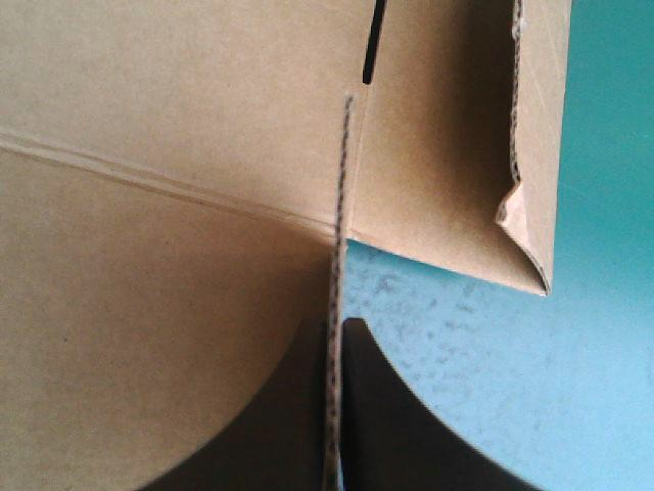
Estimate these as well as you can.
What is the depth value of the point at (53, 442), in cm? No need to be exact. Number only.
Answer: 16
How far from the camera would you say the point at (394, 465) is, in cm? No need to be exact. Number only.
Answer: 6
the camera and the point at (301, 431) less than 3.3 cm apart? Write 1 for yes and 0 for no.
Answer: 0
